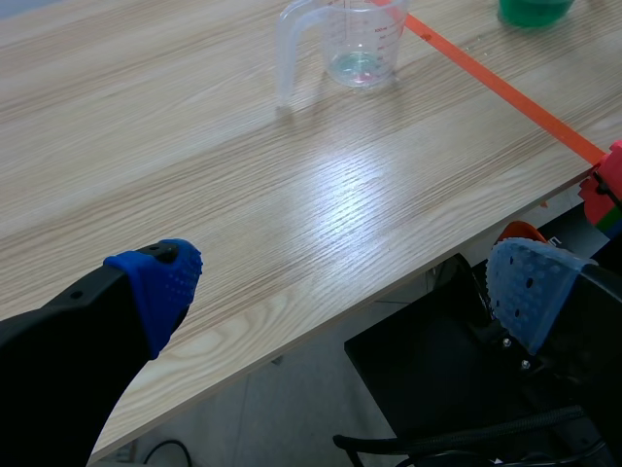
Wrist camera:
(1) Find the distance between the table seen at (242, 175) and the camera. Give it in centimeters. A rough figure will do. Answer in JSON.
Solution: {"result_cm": 34}
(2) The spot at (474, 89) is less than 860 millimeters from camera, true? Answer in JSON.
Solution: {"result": true}
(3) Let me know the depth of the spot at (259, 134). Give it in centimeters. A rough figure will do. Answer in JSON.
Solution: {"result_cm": 36}
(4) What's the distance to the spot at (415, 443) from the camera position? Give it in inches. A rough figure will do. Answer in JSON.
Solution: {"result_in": 17}
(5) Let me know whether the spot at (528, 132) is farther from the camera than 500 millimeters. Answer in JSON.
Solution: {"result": false}
